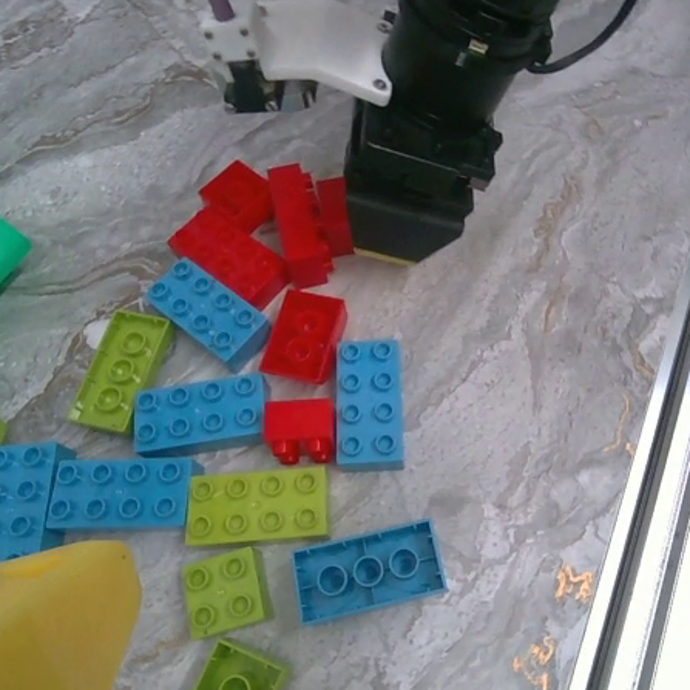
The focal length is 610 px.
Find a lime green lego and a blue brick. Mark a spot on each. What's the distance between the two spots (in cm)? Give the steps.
Lime green lego: pixel (136, 340), depth ≈ 32.4 cm
Blue brick: pixel (349, 576), depth ≈ 26.7 cm
Gap across the image ≈ 16.1 cm
Depth gap = 32.4 − 26.7 = 5.7 cm
Distance = √(gap across the image² + depth gap²) = √(16.1² + 5.7²) = 17.1 cm
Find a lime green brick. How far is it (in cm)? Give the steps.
Position in the image: (281, 503)
Opposite edges: (188, 511), (326, 501)
Size in the image = √((326 − 188)² + (511 − 501)²) = 138 px
Real size ≈ 6.4 cm
Depth = focal length × real size / size in the image = 610 × 6.4 / 138 = 28.3 cm
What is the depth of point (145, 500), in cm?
27.9
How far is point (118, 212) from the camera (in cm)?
36.8
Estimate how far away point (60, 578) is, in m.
0.077
